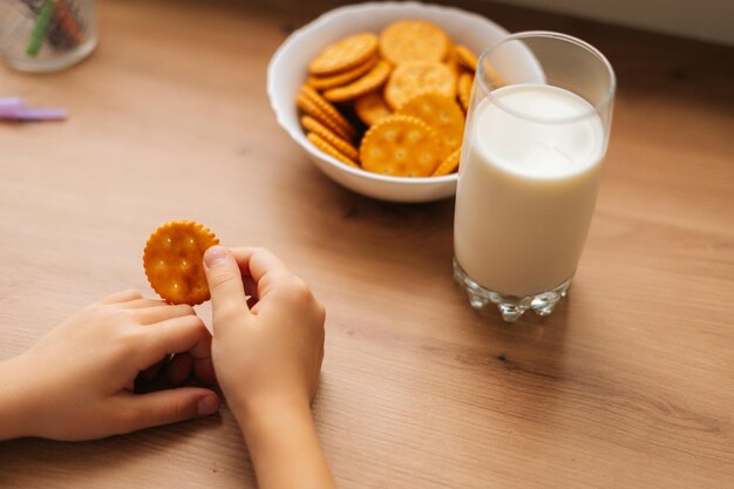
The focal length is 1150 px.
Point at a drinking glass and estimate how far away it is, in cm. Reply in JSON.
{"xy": [529, 170], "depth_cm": 55.2}
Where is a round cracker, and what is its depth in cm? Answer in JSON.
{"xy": [401, 148], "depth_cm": 64.4}
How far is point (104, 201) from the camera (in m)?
0.671
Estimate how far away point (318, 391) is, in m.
0.585
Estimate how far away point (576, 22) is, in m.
0.803
